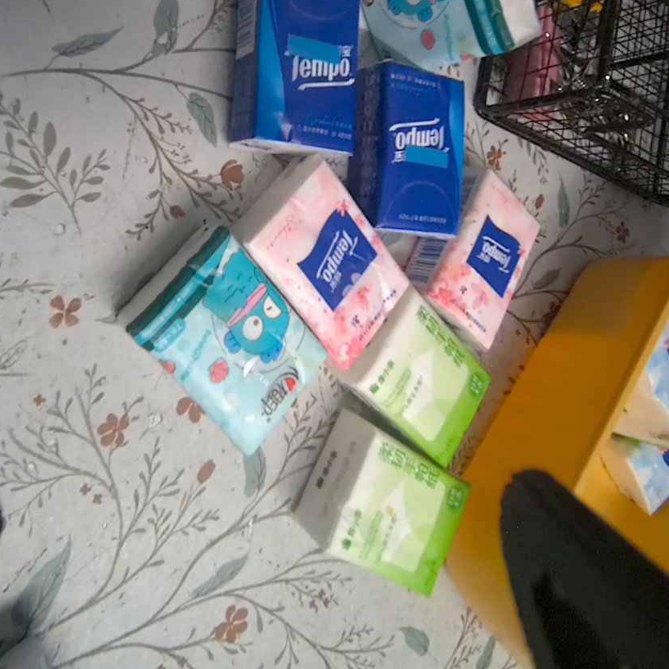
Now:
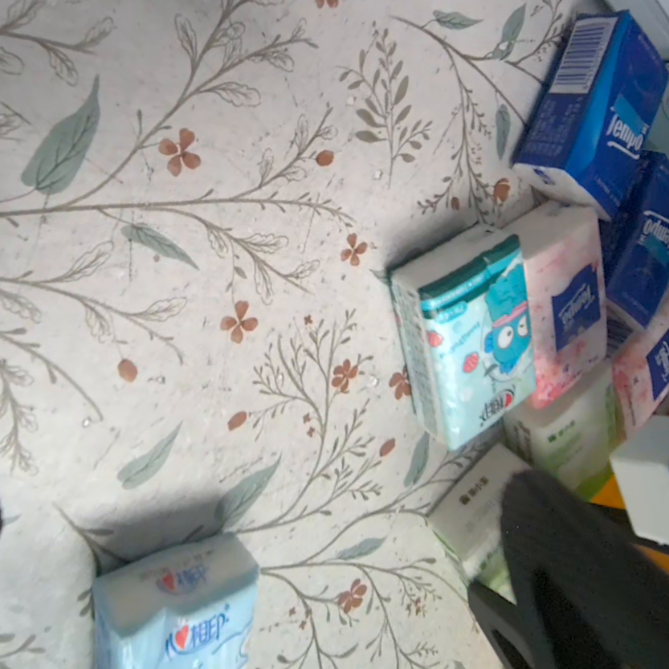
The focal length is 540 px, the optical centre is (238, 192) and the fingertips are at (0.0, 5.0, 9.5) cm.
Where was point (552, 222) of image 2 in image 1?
[285, 184]
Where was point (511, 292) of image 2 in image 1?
[237, 284]
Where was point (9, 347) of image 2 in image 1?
out of view
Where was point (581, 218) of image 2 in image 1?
[308, 169]
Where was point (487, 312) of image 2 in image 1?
[213, 317]
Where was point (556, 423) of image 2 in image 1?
[372, 373]
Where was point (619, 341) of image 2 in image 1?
[436, 256]
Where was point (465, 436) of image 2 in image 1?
[254, 439]
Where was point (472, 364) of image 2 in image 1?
[222, 371]
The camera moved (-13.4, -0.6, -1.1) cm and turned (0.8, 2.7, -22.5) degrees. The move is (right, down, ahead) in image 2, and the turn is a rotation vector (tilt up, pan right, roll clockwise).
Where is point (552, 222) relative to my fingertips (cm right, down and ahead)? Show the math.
Match in image 1: (285, 184)
Lens distortion: small
With the camera's turn undone = (285, 184) rotated by (-0.8, -2.7, 22.5) degrees = (258, 205)
Shift in x = 258 − 552 = -294 px
Pixels from centre = 258 − 238 = 20 px
Depth = (focal length × move right − pixels from centre × move ahead) / shift = (540 × (-13.4) − 20 × (-1.1)) / (-294) = (-7236 − (-22)) / (-294) = -7214 / (-294) = 24.5 cm
Right of the camera ≈ 14.2 cm
Down from the camera ≈ 1.2 cm
From the fingertips = (right, down, depth) − fingertips = (14.2, 1.2, 24.5) − (0.0, 5.0, 9.5) = (14.2, -3.8, 15.0) cm
Would the fingertips close on that exact spot? no
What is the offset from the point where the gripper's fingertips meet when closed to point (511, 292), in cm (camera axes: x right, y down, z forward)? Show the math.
Match in image 1: (237, 284)
Lens distortion: small
With the camera's turn undone = (237, 284) rotated by (-0.8, -2.7, 22.5) degrees = (175, 279)
Shift in x = 175 − 511 = -336 px
Pixels from centre = 175 − 238 = -63 px
Depth = (focal length × move right − pixels from centre × move ahead) / shift = (540 × (-13.4) − (-63) × (-1.1)) / (-336) = (-7236 − 69.3) / (-336) = -7305.3 / (-336) = 21.7 cm
Right of the camera ≈ 11.0 cm
Down from the camera ≈ 3.8 cm
From the fingertips = (right, down, depth) − fingertips = (11.0, 3.8, 21.7) − (0.0, 5.0, 9.5) = (11.0, -1.2, 12.2) cm
Would the fingertips close on that exact spot? no
